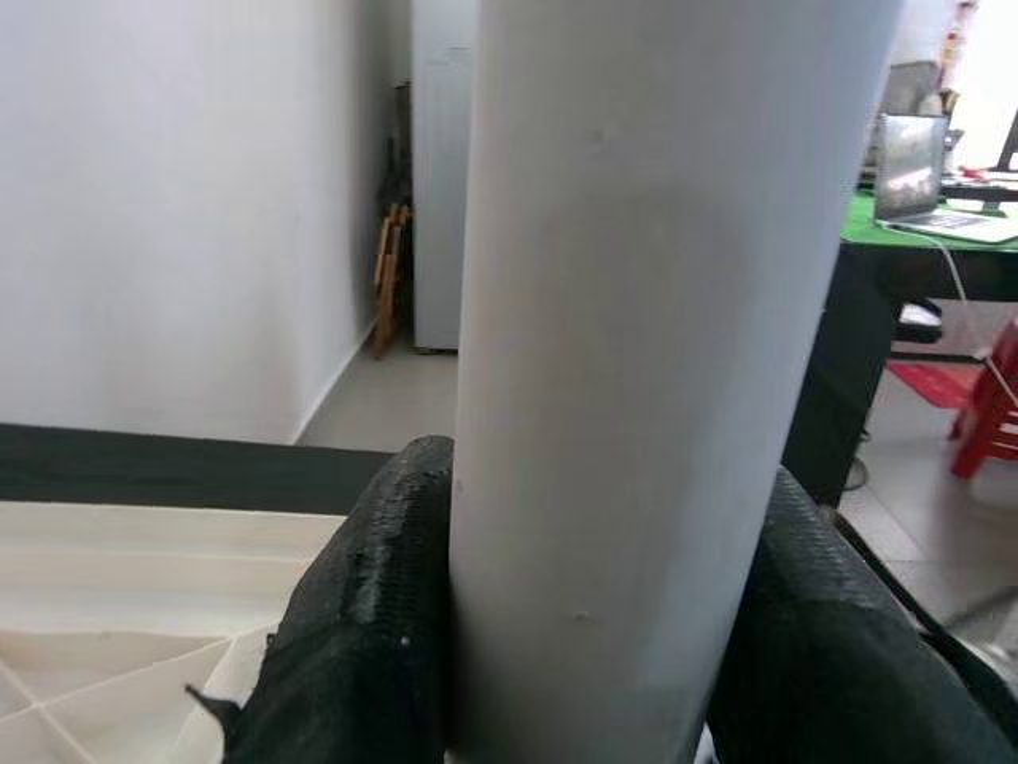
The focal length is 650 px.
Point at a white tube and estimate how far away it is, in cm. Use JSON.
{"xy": [670, 144], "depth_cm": 5.3}
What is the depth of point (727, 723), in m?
0.066
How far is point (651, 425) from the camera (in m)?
0.054
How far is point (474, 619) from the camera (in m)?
0.064
